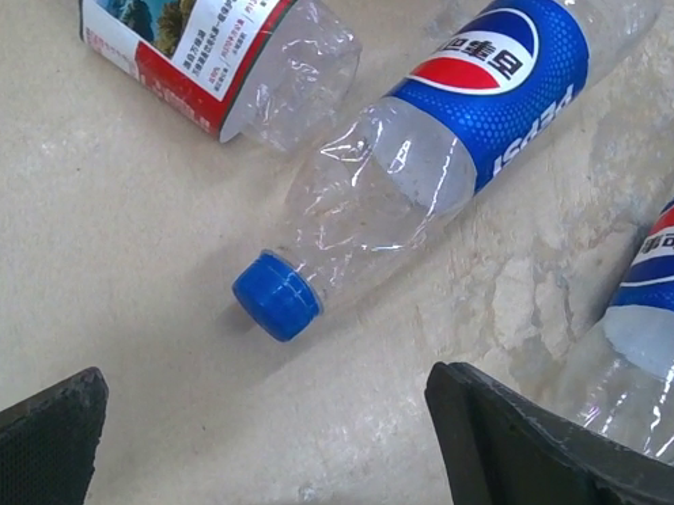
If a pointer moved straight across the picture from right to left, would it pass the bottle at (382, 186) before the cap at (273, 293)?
yes
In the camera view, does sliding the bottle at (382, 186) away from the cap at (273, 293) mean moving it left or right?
right
